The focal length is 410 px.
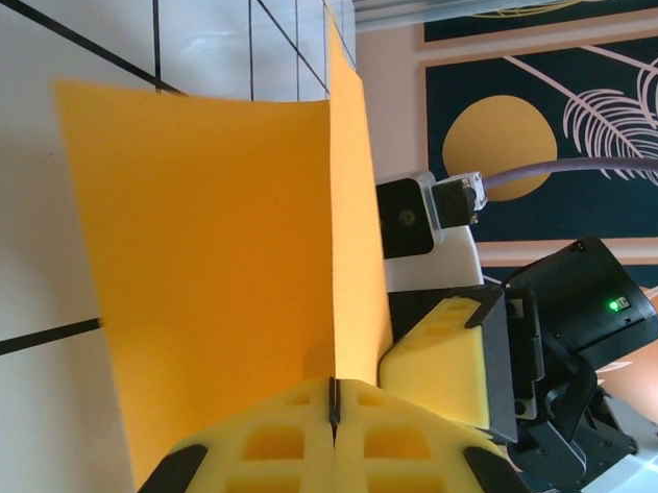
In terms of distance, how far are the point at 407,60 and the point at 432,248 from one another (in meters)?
0.61

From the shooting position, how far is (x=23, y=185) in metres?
0.12

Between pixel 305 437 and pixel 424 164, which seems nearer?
pixel 305 437

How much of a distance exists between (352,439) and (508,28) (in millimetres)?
787

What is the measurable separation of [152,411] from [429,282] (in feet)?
0.48

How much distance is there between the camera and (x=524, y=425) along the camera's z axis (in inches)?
7.68

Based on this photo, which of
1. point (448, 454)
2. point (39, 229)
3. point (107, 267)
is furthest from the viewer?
point (107, 267)

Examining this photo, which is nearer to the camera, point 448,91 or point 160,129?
point 160,129

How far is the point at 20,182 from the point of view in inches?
4.78

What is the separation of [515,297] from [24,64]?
0.21 m

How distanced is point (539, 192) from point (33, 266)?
0.71 metres

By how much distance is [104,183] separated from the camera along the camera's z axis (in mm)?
150

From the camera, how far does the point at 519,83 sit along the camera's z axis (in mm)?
679

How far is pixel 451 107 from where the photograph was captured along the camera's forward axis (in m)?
0.70

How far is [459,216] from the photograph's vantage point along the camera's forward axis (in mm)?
210

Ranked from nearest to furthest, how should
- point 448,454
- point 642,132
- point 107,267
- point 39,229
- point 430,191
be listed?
point 448,454
point 39,229
point 107,267
point 430,191
point 642,132

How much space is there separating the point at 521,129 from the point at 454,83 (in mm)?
137

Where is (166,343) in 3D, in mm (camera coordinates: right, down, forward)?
(-63, 38, 160)

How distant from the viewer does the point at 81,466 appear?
139mm

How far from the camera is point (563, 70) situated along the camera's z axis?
2.176 feet

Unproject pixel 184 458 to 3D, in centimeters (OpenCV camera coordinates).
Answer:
(-2.2, 3.2, 6.1)

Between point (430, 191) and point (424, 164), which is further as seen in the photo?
point (424, 164)

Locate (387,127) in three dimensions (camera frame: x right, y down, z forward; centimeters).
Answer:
(10.2, -20.8, 72.2)
